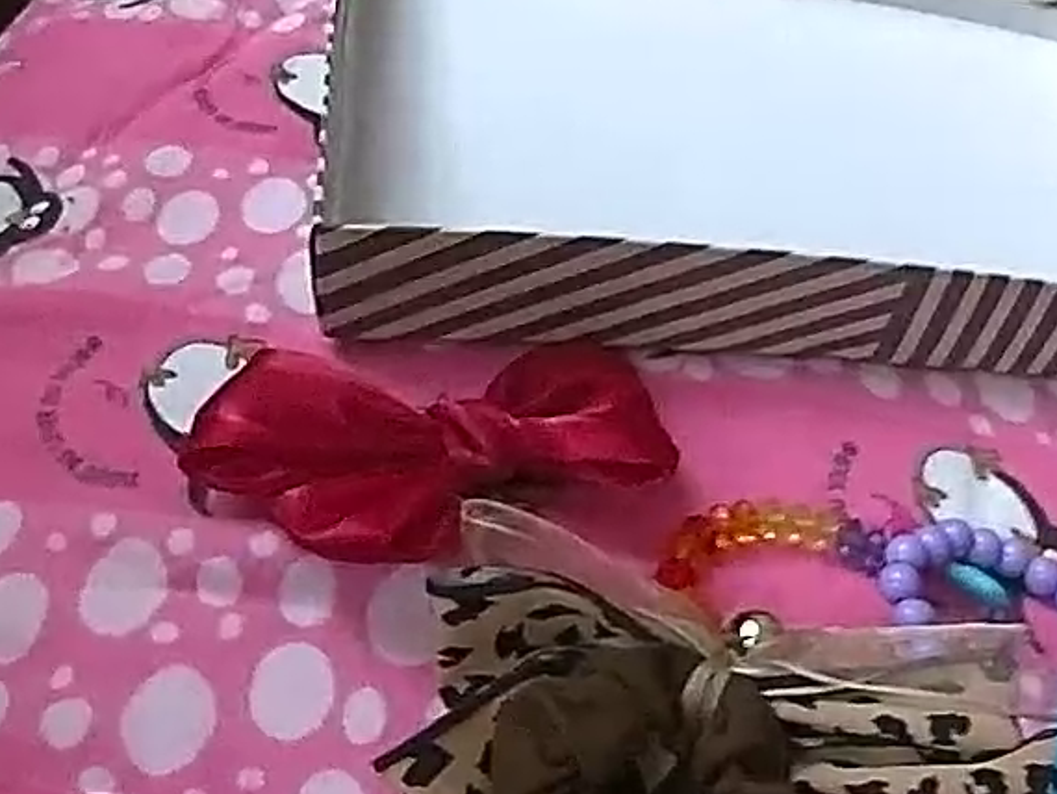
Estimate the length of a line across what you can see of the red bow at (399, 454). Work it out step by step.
Actual size ≈ 10.9 cm
Endpoints: (178, 457), (677, 451)
Size in the image = √((677 − 178)² + (457 − 451)²) = 499 px
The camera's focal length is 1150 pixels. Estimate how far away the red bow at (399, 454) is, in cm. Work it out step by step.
Depth = focal length × actual size ÷ size in the image = 1150 × 10.9 ÷ 499 = 25.1 cm
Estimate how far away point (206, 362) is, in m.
0.282
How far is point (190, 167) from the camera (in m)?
0.322
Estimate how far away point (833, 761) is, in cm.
20.3
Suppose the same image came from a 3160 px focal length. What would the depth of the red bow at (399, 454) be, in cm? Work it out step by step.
Depth = focal length × actual size ÷ size in the image = 3160 × 10.9 ÷ 499 = 69.0 cm
